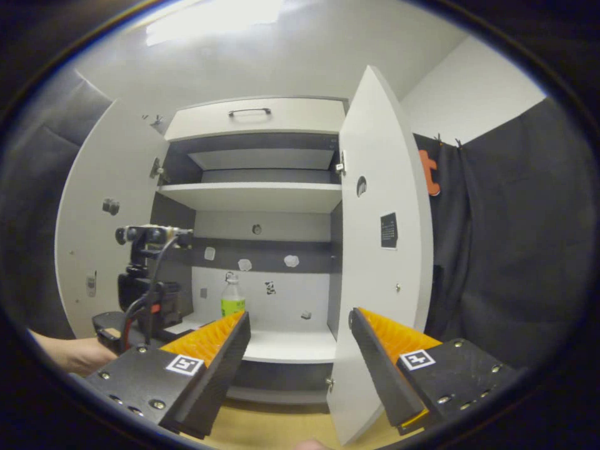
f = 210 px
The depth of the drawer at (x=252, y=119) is 45.9 centimetres.
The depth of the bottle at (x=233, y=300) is 43.1 centimetres.
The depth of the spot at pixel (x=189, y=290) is 62.2 centimetres.
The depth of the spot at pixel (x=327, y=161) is 65.4 centimetres.
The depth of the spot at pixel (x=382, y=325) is 10.8 centimetres.
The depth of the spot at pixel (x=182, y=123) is 44.5 centimetres.
